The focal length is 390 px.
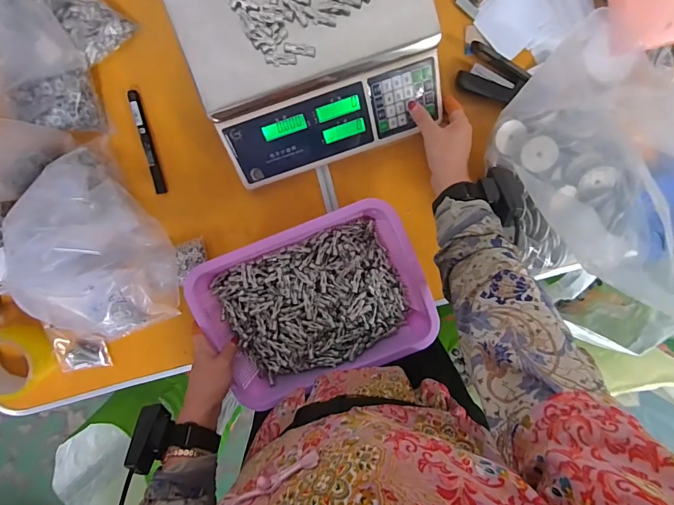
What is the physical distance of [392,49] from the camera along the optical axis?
0.460m

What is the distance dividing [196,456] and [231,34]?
472mm

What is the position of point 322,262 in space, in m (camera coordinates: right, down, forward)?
(-0.021, 0.015, 0.563)

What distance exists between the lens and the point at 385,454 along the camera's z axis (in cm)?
25.2

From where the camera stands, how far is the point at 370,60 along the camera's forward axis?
0.463m

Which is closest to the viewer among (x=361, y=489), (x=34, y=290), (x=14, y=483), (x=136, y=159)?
(x=361, y=489)

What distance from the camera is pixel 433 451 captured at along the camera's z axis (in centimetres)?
24.7

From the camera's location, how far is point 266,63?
448 mm

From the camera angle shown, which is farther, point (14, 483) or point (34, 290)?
point (14, 483)

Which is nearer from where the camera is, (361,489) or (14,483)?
(361,489)

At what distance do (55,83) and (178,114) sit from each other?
14.7cm

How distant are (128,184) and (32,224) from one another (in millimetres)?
125

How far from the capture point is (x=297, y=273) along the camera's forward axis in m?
0.556

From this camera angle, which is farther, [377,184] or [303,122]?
[377,184]

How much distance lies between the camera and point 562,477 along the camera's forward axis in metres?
0.215

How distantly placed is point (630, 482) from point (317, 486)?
0.573ft

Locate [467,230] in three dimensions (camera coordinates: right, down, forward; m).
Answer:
(0.140, -0.024, 0.423)

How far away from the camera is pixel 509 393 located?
309mm

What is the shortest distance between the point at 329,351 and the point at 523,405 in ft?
1.023

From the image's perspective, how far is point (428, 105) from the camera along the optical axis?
1.724 ft

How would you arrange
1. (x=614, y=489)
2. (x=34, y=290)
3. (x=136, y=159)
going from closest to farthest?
(x=614, y=489) → (x=34, y=290) → (x=136, y=159)

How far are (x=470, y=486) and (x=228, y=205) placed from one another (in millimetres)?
469

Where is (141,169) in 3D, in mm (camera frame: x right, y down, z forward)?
(-278, -119, 558)
